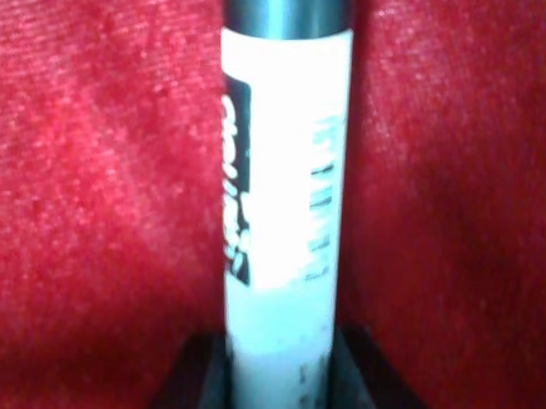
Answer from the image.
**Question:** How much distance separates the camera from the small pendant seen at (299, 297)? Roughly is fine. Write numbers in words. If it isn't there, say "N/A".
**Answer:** N/A

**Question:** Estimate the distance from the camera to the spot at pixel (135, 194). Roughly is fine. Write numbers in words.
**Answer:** Ten centimetres

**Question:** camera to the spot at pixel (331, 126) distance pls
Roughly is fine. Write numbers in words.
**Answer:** Nine centimetres

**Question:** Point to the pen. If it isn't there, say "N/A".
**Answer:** (283, 212)

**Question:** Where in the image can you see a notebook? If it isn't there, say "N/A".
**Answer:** N/A

